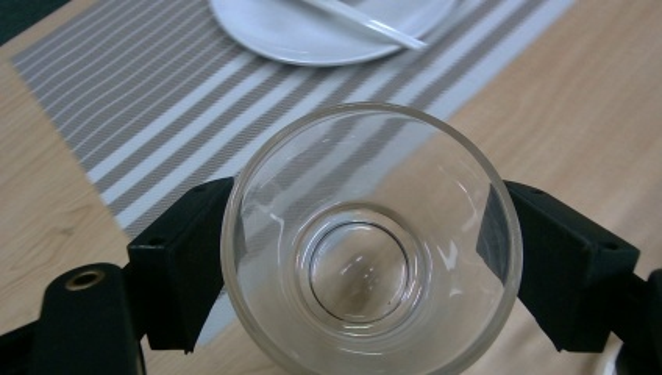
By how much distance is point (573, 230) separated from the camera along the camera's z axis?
0.071 m

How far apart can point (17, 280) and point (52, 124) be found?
11.6 cm

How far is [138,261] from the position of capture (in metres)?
0.067

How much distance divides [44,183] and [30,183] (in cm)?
1.1

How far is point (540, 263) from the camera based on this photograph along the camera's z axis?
80 mm

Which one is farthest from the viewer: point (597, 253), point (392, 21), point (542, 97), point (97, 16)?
point (97, 16)

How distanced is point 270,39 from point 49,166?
7.29 inches

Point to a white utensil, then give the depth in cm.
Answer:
(367, 24), 23.0 cm

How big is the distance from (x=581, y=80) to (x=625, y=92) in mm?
26

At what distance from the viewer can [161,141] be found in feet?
0.789

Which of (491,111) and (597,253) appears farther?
(491,111)

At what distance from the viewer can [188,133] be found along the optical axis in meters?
0.240

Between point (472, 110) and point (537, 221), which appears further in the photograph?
point (472, 110)

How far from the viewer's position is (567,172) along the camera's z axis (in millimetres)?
200

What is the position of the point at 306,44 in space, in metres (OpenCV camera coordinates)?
(-0.018, -0.103, 0.243)

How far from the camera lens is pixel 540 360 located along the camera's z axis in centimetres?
16.9

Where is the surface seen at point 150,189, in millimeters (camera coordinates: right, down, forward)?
(-122, 1, 228)

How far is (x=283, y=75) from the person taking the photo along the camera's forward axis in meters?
0.248

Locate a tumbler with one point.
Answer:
[372,241]
